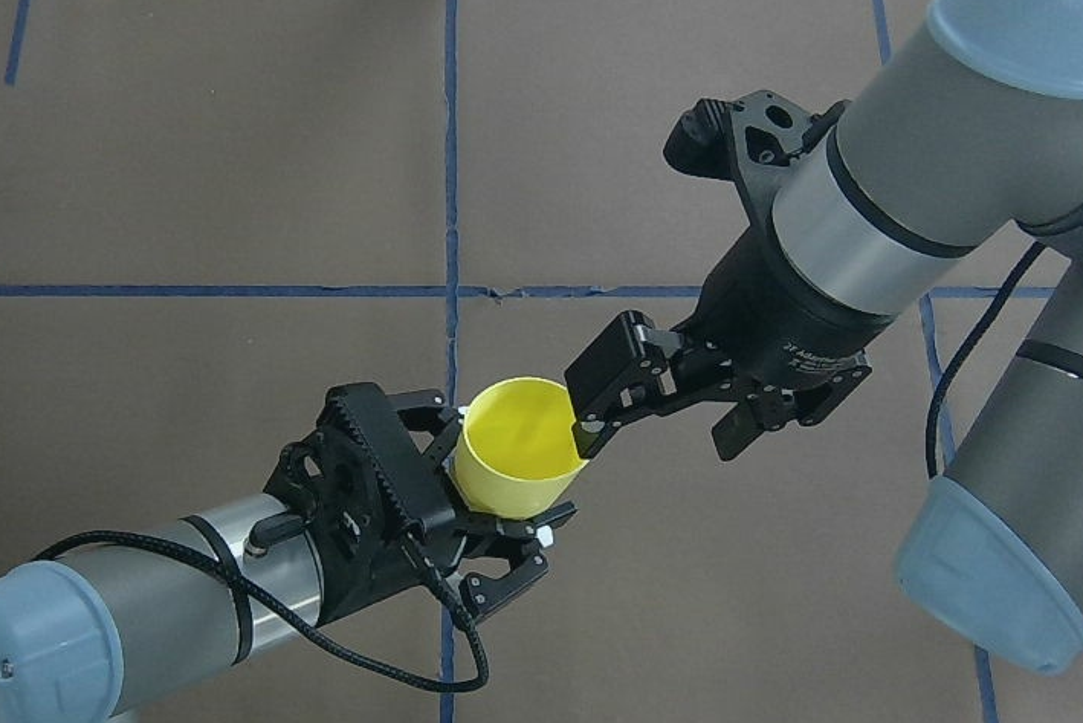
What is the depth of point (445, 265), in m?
0.904
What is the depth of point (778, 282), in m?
0.452
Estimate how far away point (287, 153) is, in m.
0.942
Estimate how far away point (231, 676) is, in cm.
78.5
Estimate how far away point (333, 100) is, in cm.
96.9
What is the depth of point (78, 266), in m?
0.900
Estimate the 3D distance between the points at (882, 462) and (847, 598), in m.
0.117
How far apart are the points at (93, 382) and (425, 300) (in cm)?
27.7
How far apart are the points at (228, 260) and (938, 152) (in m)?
0.644
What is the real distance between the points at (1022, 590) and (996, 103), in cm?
17.3
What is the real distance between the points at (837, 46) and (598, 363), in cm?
63.3
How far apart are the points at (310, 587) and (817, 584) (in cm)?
45.9
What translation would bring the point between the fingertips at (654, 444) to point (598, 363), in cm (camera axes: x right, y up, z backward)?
-4.1, 4.1, 8.3
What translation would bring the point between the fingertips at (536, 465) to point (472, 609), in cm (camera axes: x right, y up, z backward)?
-3.9, -7.2, 8.9
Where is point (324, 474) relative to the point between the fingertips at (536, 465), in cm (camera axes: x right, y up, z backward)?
-10.8, 0.2, 14.9
